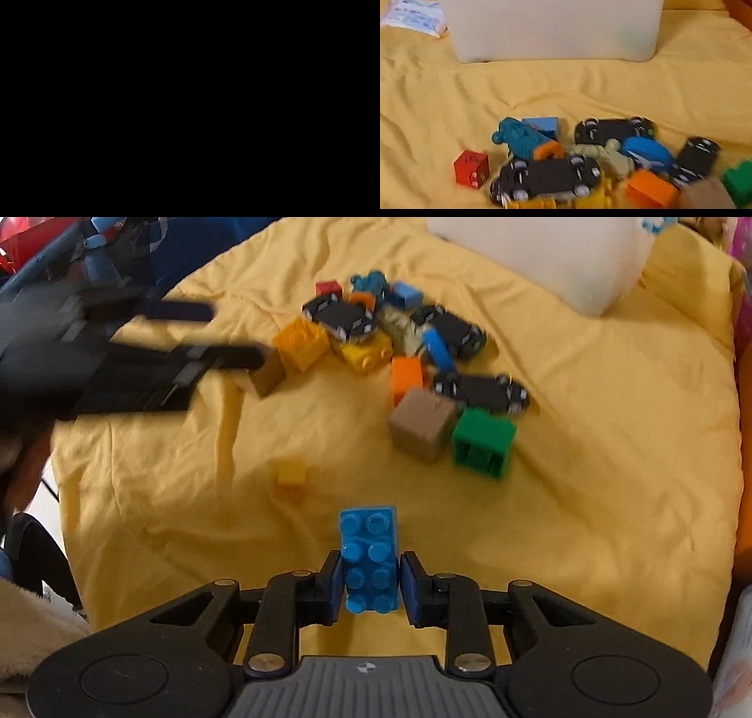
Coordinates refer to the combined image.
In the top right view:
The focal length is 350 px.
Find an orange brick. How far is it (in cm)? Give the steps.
Position in the image: (649, 192)
Opposite edges: (640, 208), (658, 178)
Span in pixels = sqrt((658 - 640)^2 + (208 - 178)^2) = 35 px
True span ≈ 2.5 cm
Distance = focal length * true span / span in pixels = 350 * 2.5 / 35 = 25.0 cm
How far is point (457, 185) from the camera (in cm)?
26.7
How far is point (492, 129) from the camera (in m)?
0.313
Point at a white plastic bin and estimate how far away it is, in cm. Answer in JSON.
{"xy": [551, 5], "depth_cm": 34.3}
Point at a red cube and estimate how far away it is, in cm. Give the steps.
Position in the image: (470, 169)
Opposite edges: (453, 167), (490, 172)
Span in pixels = sqrt((490 - 453)^2 + (172 - 167)^2) = 37 px
True span ≈ 2.9 cm
Distance = focal length * true span / span in pixels = 350 * 2.9 / 37 = 27.4 cm
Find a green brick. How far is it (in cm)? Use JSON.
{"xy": [745, 183], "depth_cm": 20.7}
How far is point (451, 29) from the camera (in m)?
0.378
